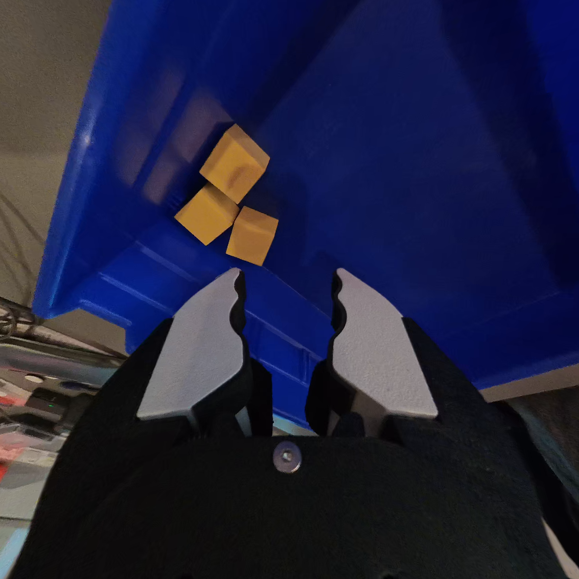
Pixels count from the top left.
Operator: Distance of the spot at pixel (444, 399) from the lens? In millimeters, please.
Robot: I'd estimate 64 mm.
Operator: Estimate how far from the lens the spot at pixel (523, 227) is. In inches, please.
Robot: 6.5 in or so.
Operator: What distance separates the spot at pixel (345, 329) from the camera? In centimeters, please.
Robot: Estimated at 8.6 cm.
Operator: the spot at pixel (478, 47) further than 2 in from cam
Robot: Yes.
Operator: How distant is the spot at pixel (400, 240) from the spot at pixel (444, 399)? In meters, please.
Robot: Approximately 0.136 m.
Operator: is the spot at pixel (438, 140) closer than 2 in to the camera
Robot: No.
